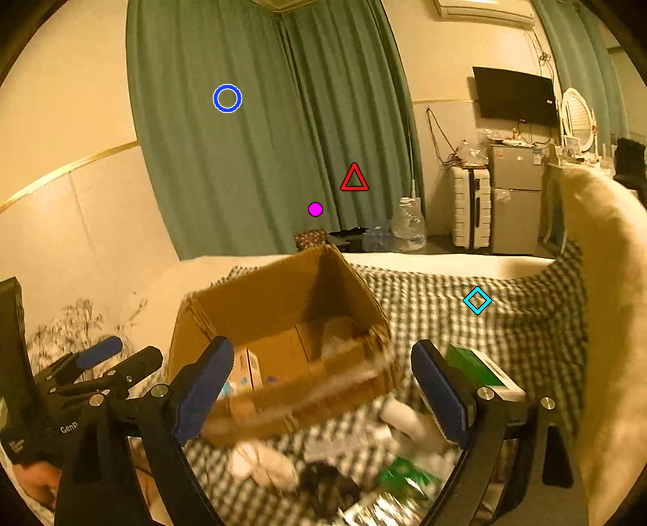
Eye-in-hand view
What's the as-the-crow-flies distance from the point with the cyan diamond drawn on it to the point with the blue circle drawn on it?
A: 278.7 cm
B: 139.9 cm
B
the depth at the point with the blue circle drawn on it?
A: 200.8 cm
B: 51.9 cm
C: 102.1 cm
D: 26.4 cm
C
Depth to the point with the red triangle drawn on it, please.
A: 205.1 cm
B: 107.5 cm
A
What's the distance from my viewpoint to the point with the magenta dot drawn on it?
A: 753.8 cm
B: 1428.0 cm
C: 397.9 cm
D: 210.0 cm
D
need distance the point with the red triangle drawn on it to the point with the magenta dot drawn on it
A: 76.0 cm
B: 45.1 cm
B
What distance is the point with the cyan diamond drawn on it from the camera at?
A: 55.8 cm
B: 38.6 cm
B
